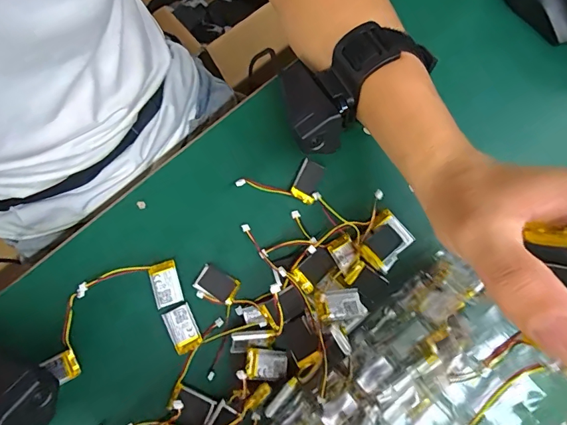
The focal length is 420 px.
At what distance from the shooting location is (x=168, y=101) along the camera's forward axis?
1.427 ft

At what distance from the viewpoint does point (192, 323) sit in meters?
0.314

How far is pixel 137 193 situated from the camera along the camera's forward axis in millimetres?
334

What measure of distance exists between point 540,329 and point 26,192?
16.07 inches

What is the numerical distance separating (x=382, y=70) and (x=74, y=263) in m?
0.263

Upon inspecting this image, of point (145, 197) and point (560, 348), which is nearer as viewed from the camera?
point (560, 348)

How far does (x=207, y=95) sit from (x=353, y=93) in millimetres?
267

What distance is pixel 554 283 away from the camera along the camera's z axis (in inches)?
5.85

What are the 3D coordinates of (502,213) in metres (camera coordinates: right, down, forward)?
(0.090, 0.000, 0.174)

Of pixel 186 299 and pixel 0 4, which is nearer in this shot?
pixel 0 4

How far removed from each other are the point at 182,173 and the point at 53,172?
0.131 m

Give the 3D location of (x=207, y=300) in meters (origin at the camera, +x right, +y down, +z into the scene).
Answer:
(-0.058, 0.065, 0.317)

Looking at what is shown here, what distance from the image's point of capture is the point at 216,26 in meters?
1.140

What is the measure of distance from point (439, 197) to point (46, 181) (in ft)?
1.123

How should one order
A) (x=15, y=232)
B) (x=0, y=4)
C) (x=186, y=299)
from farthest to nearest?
(x=15, y=232) → (x=186, y=299) → (x=0, y=4)

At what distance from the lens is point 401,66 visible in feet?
0.828

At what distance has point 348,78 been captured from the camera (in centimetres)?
27.3

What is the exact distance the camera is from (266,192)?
33.3 centimetres

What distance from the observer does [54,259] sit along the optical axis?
32.0 centimetres

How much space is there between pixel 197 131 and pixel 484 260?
1.252ft

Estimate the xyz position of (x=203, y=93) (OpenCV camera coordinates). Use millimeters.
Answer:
(-97, -145, 490)

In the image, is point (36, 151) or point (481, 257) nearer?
point (481, 257)

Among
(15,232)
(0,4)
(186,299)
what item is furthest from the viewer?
(15,232)
